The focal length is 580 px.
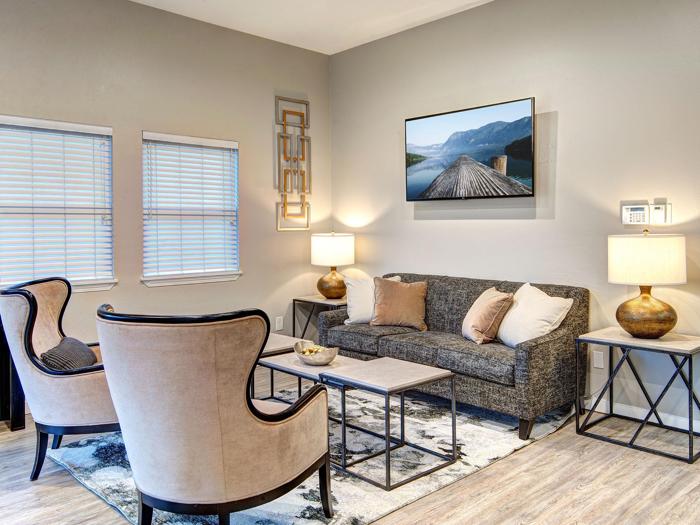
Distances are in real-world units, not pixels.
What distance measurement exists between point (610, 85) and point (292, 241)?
9.92 ft

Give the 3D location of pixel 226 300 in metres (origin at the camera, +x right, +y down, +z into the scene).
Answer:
(-1.07, 0.33, 5.03)

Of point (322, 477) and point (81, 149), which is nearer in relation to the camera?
point (322, 477)

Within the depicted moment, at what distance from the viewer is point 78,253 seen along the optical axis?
419cm

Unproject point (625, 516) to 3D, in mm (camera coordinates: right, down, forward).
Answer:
(1154, 1065, 2387)

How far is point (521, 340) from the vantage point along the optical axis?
352cm

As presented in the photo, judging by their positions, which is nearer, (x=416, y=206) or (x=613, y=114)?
(x=613, y=114)

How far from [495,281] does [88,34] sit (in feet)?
11.3

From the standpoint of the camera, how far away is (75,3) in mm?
4091

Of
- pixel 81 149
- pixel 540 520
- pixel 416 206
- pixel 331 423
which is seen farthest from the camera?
pixel 416 206

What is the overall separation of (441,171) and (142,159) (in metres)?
2.35

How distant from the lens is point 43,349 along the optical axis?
9.75ft

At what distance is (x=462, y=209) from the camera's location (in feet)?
15.1

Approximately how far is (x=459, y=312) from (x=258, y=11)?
2824mm

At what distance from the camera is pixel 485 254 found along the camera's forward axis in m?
4.44

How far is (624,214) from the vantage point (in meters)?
3.61

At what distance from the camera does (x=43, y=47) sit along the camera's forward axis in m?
3.96

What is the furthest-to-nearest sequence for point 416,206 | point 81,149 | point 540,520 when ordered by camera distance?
1. point 416,206
2. point 81,149
3. point 540,520

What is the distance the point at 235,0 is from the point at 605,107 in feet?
9.07

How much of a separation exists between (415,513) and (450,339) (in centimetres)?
168

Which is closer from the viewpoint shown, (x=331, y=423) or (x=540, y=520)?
(x=540, y=520)

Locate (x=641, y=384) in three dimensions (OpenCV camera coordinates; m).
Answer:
(1.79, 0.75, 3.49)

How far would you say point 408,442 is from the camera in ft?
10.5
